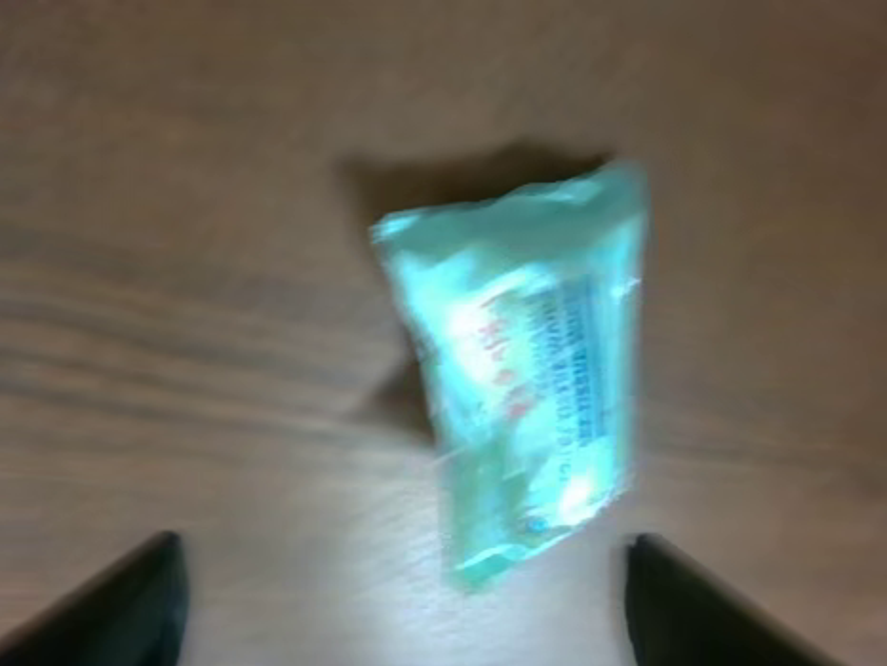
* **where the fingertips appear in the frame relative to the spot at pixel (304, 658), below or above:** above
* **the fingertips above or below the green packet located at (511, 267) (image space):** below
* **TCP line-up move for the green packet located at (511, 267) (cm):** 3 right, 2 up
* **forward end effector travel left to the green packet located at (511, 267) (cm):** 9
